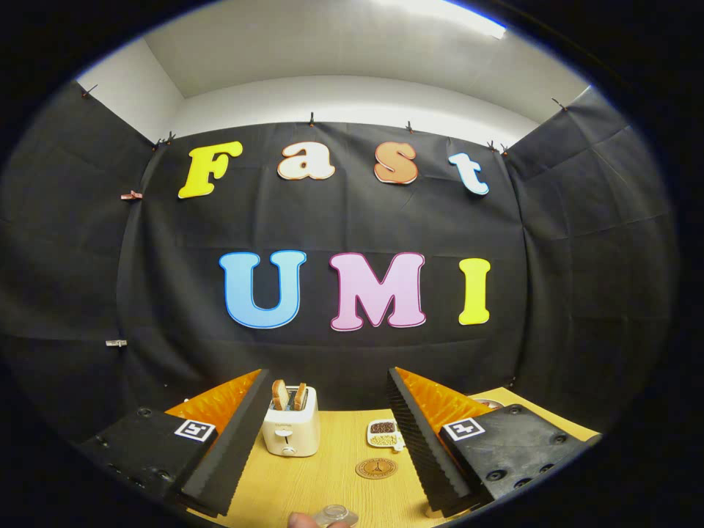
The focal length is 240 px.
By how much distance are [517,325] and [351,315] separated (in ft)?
2.564

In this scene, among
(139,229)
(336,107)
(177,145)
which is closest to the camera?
(139,229)

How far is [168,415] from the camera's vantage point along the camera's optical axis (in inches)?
2.21

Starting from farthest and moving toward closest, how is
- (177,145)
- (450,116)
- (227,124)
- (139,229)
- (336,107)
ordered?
1. (450,116)
2. (336,107)
3. (227,124)
4. (177,145)
5. (139,229)

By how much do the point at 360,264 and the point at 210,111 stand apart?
4.177 feet

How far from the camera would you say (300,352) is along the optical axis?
70.4 centimetres

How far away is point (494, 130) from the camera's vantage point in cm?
115.4

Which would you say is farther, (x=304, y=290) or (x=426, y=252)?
(x=426, y=252)

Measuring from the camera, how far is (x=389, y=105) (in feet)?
3.440

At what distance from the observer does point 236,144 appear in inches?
32.78

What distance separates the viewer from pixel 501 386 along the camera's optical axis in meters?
0.819

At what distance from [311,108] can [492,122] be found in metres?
1.211

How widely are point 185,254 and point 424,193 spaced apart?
3.079 ft

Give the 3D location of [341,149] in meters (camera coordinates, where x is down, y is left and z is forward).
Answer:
(-0.545, 0.035, 0.889)

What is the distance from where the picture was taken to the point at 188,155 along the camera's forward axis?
77.9 centimetres

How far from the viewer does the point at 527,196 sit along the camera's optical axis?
0.945 meters

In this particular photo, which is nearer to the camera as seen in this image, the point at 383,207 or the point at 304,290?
the point at 304,290

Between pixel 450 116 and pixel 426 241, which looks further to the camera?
pixel 450 116

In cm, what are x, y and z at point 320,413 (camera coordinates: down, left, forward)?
(53.8, 8.9, 61.4)

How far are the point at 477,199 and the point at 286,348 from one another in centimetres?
103.5

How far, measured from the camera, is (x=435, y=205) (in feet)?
2.926

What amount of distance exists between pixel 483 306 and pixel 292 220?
32.06 inches

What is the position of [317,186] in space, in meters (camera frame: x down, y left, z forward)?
(-0.325, 0.123, 0.829)
